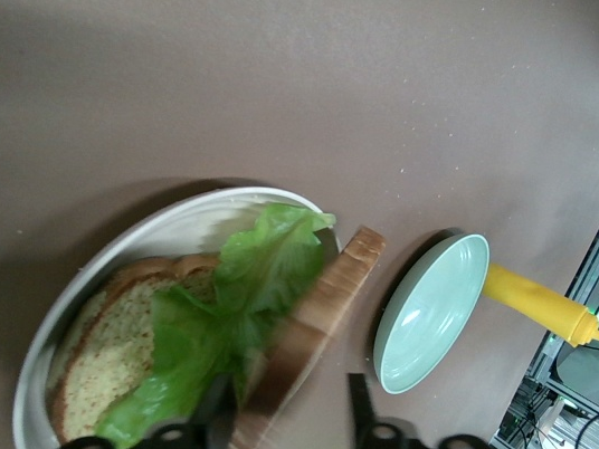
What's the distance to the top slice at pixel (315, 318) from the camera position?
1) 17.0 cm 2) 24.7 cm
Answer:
1)
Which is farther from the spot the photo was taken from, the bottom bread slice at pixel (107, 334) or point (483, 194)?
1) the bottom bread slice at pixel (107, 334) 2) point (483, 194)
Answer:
2)
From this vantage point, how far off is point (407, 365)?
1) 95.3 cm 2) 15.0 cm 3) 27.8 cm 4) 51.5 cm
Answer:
4)
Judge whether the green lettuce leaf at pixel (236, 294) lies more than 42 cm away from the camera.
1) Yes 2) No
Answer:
2)
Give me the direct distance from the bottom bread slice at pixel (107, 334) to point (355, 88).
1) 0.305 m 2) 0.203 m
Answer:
2)
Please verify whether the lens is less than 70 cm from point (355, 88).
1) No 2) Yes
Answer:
2)
